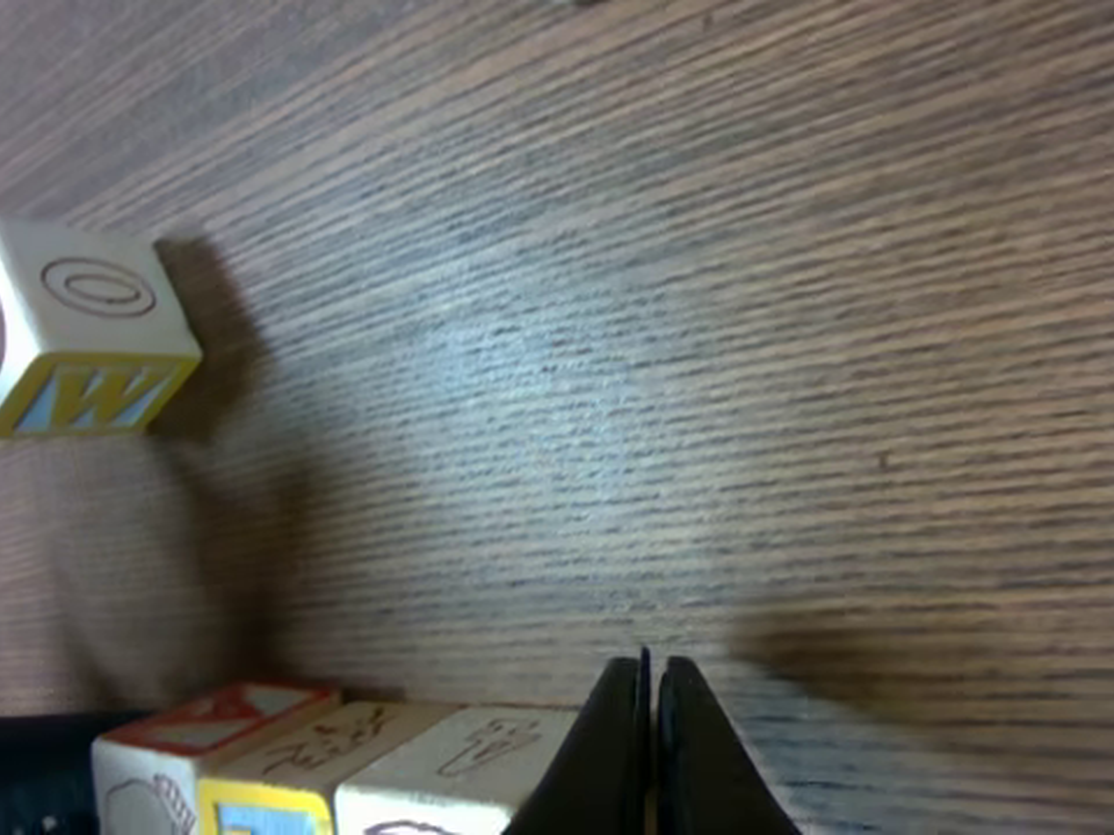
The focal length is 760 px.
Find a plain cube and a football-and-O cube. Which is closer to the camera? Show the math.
Plain cube: at (451, 785), depth: about 9.8 cm
Football-and-O cube: at (68, 349), depth: about 13.1 cm
Compare the depths: 9.8 < 13.1
Closer to the camera: plain cube
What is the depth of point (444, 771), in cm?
10.2
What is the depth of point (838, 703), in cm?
10.0
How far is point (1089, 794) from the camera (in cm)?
8.8
